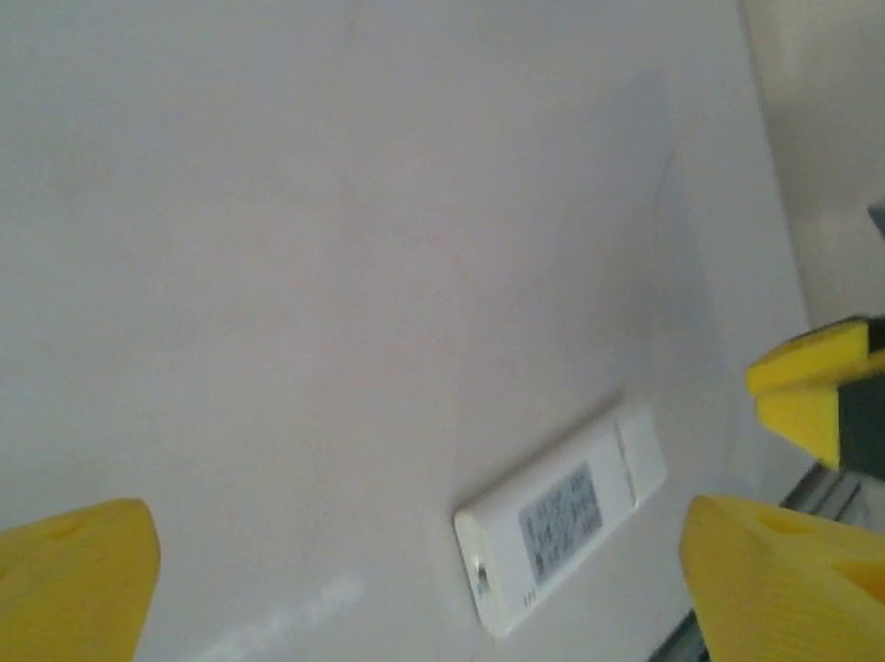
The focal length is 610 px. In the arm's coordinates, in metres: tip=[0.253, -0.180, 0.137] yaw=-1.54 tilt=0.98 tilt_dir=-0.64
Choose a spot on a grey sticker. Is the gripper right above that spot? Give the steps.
Grey sticker: pixel (559, 522)
Spot straight below the gripper: (145, 498)
Offset right in the image ≈ 0.184 m
Offset up in the image ≈ -0.018 m
Image right, in the arm's axes = (cos(yaw), sin(yaw)) = (cos(-1.54), sin(-1.54)) = (0.031, -1.000)
Image up, in the arm's axes = (-sin(yaw), cos(yaw)) = (1.000, 0.031)
Move = offset right × image right + offset up × image up = 0.184 × (0.031, -1.000) + (-0.018) × (1.000, 0.031) = (-0.012, -0.185) m
Goal = tip + move = (0.253, -0.180) + (-0.012, -0.185) = (0.241, -0.365) m
Distance to move = √((-0.012)² + (-0.185)²) = 0.185 m
Lined up (within 0.02 m)? 0.185 ≥ 0.02, so no
